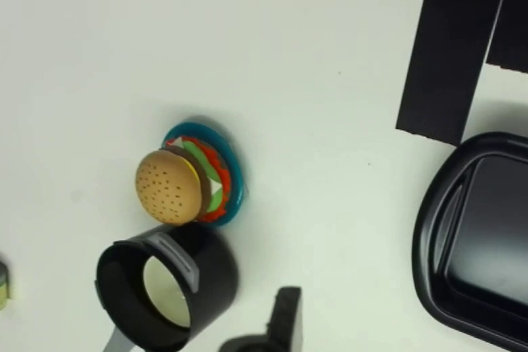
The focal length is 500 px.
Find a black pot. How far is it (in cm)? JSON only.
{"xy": [214, 272], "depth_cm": 45.9}
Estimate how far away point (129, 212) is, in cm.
54.4
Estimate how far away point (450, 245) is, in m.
0.388
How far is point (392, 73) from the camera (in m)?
0.365
